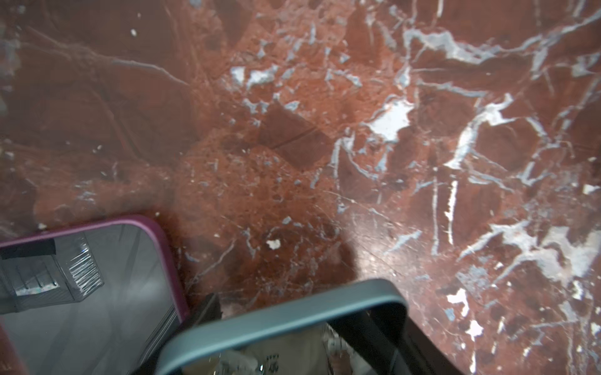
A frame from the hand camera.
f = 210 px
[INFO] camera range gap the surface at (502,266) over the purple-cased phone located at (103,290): 1 inch.
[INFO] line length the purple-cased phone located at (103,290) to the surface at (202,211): 2 inches.
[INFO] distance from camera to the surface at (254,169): 4 inches.
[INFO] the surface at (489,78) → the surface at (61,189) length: 8 inches.
